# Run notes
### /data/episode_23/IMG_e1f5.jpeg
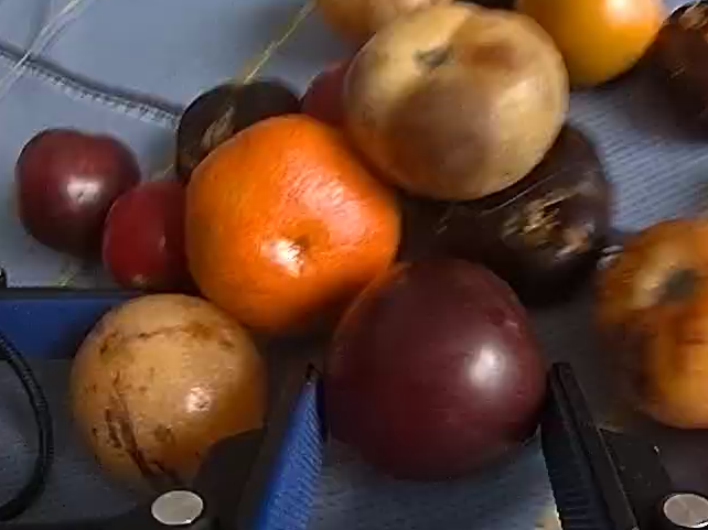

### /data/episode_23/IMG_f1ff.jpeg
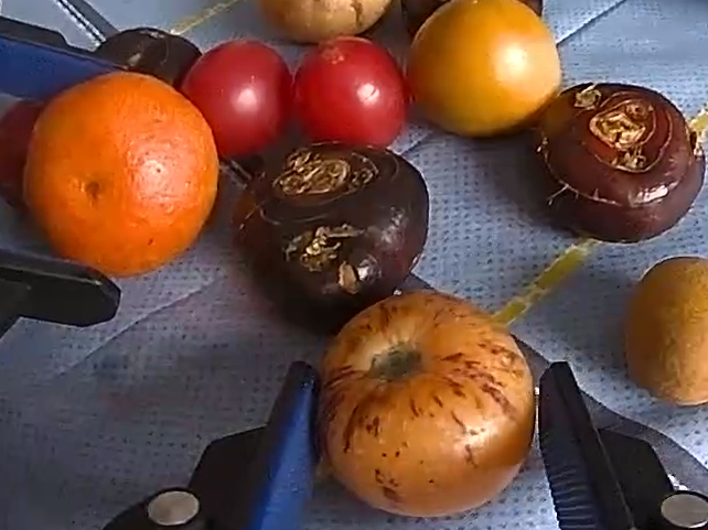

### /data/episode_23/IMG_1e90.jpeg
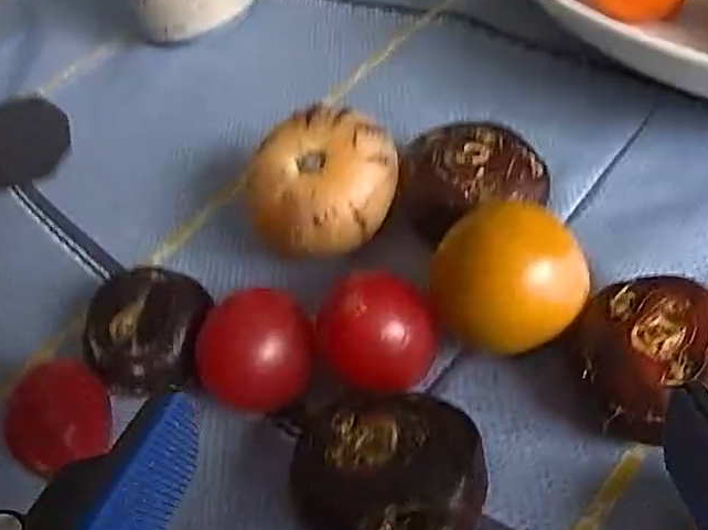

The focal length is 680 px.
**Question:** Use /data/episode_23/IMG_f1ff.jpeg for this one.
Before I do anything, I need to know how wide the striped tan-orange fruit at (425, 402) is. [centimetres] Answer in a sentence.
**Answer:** To fit around the striped tan-orange fruit at (425, 402), the fingers should spread 3.5 cm.

